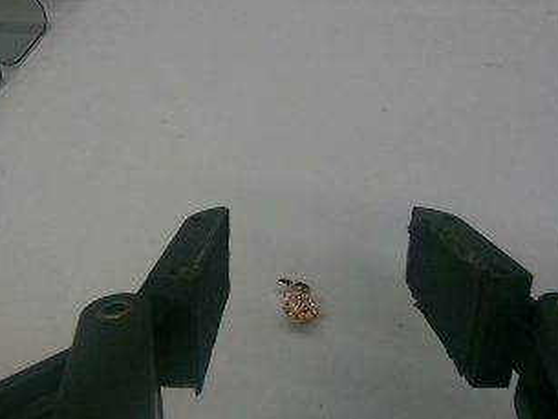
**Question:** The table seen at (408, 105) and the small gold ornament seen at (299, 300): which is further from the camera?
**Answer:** the table

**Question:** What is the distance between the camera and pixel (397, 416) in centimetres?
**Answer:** about 13.6 cm

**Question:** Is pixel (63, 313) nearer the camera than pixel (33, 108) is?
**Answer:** yes

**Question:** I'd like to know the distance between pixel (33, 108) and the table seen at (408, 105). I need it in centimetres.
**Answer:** about 23.9 cm

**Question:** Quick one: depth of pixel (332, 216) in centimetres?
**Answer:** about 18.1 cm

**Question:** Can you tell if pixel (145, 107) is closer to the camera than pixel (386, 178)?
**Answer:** no

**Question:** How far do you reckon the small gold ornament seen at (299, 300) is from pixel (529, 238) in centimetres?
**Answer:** about 9.7 cm

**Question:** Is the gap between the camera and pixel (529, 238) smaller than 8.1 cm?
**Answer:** no

